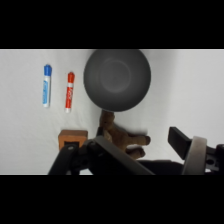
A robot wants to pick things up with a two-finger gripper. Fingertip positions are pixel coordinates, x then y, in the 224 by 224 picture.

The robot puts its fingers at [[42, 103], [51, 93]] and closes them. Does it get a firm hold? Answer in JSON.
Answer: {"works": false, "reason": "slips"}

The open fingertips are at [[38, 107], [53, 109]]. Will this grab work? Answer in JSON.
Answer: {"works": false, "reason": "slips"}

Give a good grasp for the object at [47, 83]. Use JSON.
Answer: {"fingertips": [[39, 85], [54, 87]]}

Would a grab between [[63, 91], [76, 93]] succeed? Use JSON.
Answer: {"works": true}

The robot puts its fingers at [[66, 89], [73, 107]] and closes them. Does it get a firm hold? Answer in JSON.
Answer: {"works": false, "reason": "slips"}

